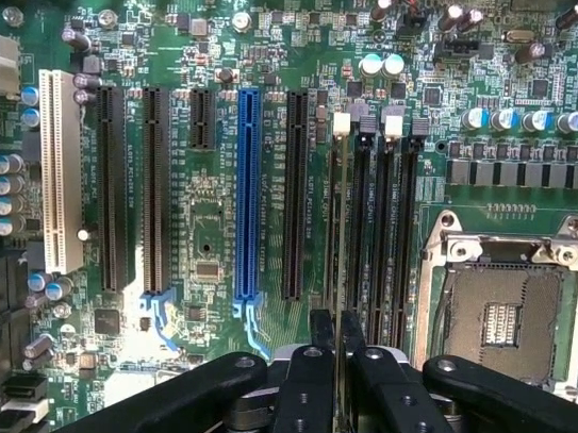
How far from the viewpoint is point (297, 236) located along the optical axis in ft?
0.598

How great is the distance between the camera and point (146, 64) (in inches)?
7.09

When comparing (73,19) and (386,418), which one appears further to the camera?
(73,19)

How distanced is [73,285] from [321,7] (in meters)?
0.167

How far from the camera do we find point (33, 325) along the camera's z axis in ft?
0.651

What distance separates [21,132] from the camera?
18.6cm

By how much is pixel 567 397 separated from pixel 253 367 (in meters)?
0.170

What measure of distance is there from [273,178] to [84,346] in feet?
0.393

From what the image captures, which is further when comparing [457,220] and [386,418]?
[457,220]

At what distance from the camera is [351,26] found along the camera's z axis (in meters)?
0.174

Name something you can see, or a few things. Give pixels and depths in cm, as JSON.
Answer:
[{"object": "square metal cpu socket", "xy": [507, 307], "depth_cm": 18.6}, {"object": "large green motherboard", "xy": [310, 52], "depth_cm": 17.6}, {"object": "small white clip", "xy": [342, 123], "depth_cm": 16.3}]

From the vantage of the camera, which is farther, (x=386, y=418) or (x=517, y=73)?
(x=517, y=73)

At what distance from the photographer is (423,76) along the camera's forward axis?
0.574 feet

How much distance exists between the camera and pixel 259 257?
189mm

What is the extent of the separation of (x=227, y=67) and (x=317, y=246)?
0.285 ft

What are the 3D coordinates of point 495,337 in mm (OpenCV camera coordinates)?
(94, 55, 189)

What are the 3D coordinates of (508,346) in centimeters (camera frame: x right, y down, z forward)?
(10.0, 5.9, 18.9)

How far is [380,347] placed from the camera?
121 mm
